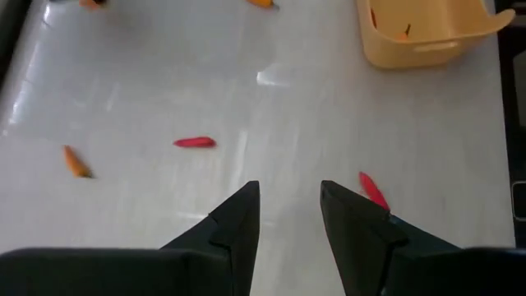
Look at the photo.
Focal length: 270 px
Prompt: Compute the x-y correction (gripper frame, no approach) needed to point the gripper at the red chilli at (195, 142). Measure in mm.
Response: Left: 104 mm, down: 56 mm.

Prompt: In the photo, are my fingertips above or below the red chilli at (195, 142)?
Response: Below.

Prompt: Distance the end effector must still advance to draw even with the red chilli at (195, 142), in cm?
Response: 23.9 cm.

